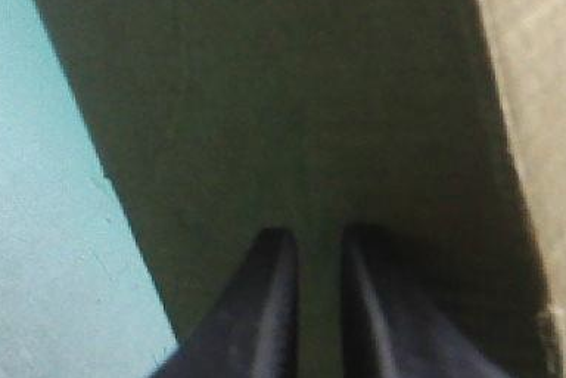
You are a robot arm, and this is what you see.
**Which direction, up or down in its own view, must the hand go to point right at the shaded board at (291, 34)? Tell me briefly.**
Up in the wrist-cam view.

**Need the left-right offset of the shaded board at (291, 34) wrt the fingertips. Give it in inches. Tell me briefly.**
From here, 0.2 inches left.

